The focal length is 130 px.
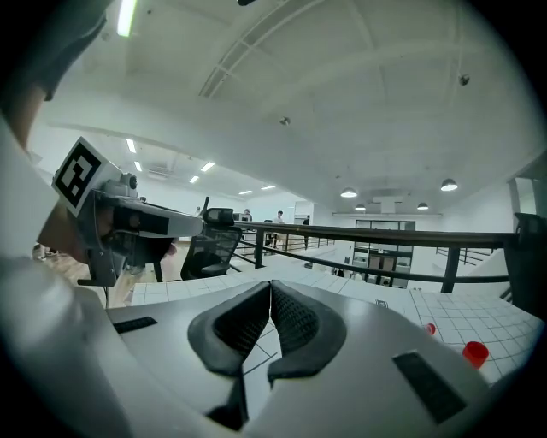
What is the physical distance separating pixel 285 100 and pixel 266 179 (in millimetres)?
1848

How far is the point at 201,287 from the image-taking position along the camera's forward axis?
0.39 meters

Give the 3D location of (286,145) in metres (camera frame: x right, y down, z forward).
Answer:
(0.455, -2.012, 3.395)

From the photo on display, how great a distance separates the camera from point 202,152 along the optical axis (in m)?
2.08

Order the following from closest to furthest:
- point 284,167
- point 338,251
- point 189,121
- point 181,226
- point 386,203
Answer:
point 181,226 → point 189,121 → point 284,167 → point 386,203 → point 338,251

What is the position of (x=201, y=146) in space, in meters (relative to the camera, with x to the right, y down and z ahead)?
(-1.276, -1.286, 2.045)

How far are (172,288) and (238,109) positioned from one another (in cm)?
330.5

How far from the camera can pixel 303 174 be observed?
416.7 cm

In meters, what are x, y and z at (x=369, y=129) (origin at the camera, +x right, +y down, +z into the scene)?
(2.350, -2.069, 2.280)

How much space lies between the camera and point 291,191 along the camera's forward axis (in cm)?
399.2

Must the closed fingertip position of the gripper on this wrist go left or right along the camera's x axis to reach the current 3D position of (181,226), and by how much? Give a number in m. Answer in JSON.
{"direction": "left", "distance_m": 0.099}

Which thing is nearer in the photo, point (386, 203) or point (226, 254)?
point (226, 254)

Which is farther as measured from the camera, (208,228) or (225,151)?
(225,151)

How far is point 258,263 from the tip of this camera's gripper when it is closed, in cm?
117.4

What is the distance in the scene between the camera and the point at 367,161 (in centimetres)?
330.7

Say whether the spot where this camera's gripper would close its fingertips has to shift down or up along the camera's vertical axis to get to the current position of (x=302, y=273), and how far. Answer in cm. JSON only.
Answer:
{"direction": "down", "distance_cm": 24.8}

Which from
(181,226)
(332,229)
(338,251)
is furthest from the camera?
(338,251)

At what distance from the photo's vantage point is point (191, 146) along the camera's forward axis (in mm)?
1925

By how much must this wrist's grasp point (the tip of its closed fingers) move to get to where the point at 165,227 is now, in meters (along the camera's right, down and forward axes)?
(-0.110, -0.040, 0.014)

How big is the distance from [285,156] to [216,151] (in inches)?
77.84

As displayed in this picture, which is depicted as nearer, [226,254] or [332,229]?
[332,229]

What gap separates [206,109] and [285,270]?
2.99m

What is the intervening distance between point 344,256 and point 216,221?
7.71 metres

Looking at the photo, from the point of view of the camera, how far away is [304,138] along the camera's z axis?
10.130ft

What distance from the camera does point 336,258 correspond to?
683.0cm

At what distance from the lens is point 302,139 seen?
10.398 feet

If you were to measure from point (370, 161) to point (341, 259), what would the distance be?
557.5 cm
